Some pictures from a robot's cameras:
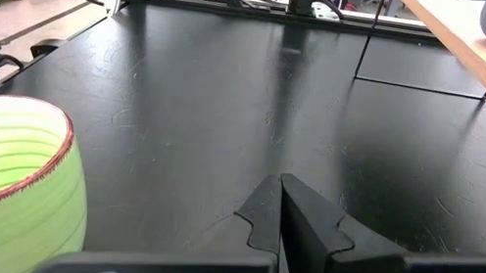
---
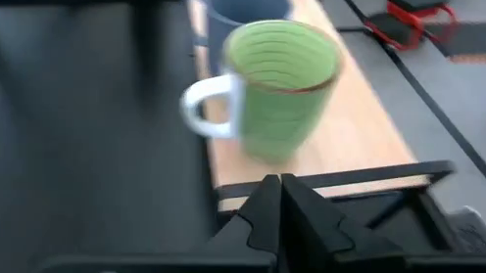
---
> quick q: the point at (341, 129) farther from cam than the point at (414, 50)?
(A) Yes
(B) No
(B)
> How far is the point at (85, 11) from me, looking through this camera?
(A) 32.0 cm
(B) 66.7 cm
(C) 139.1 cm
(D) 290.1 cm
(B)
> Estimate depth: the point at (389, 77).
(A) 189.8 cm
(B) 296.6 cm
(A)
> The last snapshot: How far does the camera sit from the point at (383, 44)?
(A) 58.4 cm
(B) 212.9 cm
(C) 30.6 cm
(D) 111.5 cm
(B)
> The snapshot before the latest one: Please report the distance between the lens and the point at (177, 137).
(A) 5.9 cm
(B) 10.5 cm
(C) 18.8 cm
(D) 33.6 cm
(D)
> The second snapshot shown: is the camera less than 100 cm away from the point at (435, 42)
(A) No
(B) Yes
(A)
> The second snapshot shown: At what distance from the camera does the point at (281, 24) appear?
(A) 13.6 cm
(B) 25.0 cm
(B)
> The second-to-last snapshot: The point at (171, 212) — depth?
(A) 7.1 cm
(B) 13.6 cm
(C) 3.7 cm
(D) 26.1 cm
(D)
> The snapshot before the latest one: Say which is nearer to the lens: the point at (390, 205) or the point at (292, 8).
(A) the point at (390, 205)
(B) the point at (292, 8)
(A)
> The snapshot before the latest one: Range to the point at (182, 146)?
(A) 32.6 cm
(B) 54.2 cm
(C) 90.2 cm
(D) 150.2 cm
(A)
